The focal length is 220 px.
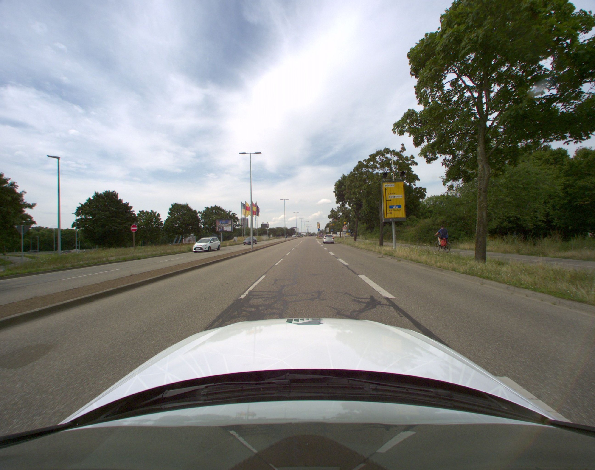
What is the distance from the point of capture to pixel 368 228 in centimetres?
4982

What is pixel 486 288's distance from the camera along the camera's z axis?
20.4 ft

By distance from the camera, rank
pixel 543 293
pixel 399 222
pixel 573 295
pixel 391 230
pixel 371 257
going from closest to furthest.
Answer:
1. pixel 573 295
2. pixel 543 293
3. pixel 371 257
4. pixel 391 230
5. pixel 399 222

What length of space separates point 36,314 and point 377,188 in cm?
2069

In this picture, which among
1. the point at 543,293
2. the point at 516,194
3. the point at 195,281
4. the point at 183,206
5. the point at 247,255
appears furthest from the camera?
the point at 183,206

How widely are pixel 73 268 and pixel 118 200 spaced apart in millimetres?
52144

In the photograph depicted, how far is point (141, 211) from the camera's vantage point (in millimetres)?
69514

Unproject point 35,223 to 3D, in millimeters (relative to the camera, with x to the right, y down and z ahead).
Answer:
(-48548, -1896, 40668)

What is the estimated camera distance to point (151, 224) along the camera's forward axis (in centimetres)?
6834

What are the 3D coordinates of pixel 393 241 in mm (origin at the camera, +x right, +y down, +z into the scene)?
(12779, 1030, 31113)

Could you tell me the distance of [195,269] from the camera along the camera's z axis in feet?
33.8

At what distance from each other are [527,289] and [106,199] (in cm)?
7127

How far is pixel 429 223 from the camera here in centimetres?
2479

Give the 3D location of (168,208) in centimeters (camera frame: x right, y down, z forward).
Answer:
(-4179, -783, 7000)

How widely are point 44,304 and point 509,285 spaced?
11237 millimetres

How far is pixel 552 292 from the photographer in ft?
16.5

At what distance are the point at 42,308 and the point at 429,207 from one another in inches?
3136

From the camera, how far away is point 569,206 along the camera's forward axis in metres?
22.3

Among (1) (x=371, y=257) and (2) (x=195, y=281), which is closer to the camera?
(2) (x=195, y=281)

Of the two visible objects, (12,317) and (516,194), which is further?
(516,194)

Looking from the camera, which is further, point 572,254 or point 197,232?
point 197,232

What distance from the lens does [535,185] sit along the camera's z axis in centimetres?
1945

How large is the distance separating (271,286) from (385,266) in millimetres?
6201
